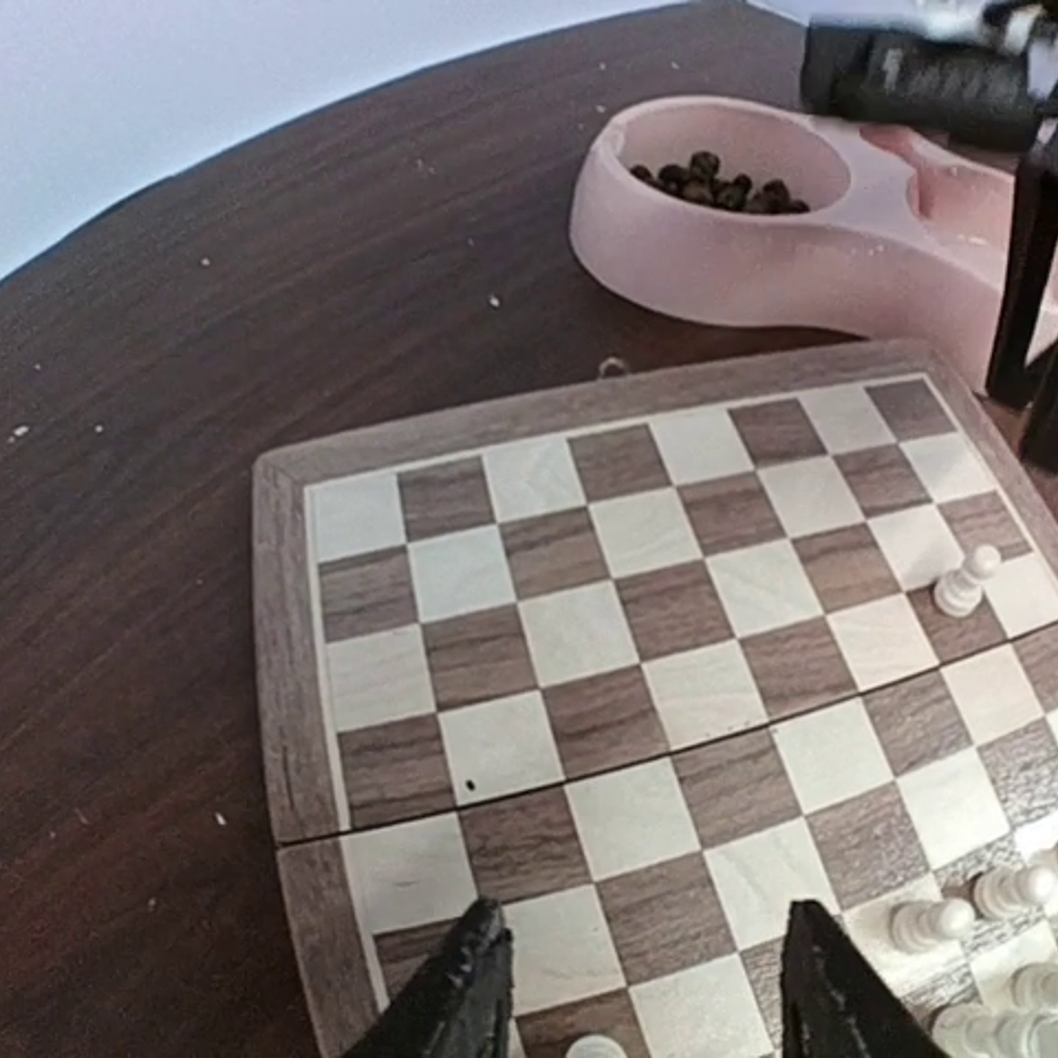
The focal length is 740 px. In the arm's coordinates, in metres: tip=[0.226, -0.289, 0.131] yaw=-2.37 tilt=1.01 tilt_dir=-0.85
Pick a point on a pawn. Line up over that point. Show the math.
Pawn: pixel (962, 585)
Going straight down, the gripper lands at: (622, 960)
Offset right in the picture ≈ 0.107 m
Offset up in the picture ≈ 0.109 m
Picture right, in the arm's axes = (cos(yaw), sin(yaw)) = (cos(-2.37), sin(-2.37)) = (-0.717, -0.697)
Picture up, in the arm's axes = (-sin(yaw), cos(yaw)) = (0.697, -0.717)
Move = offset right × picture right + offset up × picture up = 0.107 × (-0.717, -0.697) + 0.109 × (0.697, -0.717) = (-0.001, -0.153) m
Target = tip + move = (0.226, -0.289) + (-0.001, -0.153) = (0.225, -0.442) m
Length of the move = √((-0.001)² + (-0.153)²) = 0.153 m
Lined up before moving (within 0.02 m)? 0.153 ≥ 0.02, so no
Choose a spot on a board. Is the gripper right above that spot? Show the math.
Board: pixel (613, 671)
Going straight down, the gripper lands at: (622, 960)
Offset right in the picture ≈ -0.003 m
Offset up in the picture ≈ 0.083 m
Picture right, in the arm's axes = (cos(yaw), sin(yaw)) = (cos(-2.37), sin(-2.37)) = (-0.717, -0.697)
Picture up, in the arm's axes = (-sin(yaw), cos(yaw)) = (0.697, -0.717)
Move = offset right × picture right + offset up × picture up = -0.003 × (-0.717, -0.697) + 0.083 × (0.697, -0.717) = (0.060, -0.057) m
Target = tip + move = (0.226, -0.289) + (0.060, -0.057) = (0.286, -0.346) m
Length of the move = √(0.060² + (-0.057)²) = 0.083 m
Lined up (within 0.02 m)? 0.083 ≥ 0.02, so no
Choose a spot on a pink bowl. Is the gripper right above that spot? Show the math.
Pink bowl: pixel (898, 252)
Going straight down, the gripper lands at: (622, 960)
Offset right in the picture ≈ 0.119 m
Offset up in the picture ≈ 0.276 m
Picture right, in the arm's axes = (cos(yaw), sin(yaw)) = (cos(-2.37), sin(-2.37)) = (-0.717, -0.697)
Picture up, in the arm's axes = (-sin(yaw), cos(yaw)) = (0.697, -0.717)
Move = offset right × picture right + offset up × picture up = 0.119 × (-0.717, -0.697) + 0.276 × (0.697, -0.717) = (0.107, -0.281) m
Target = tip + move = (0.226, -0.289) + (0.107, -0.281) = (0.333, -0.570) m
Length of the move = √(0.107² + (-0.281)²) = 0.301 m
Lined up (within 0.02 m)? 0.301 ≥ 0.02, so no
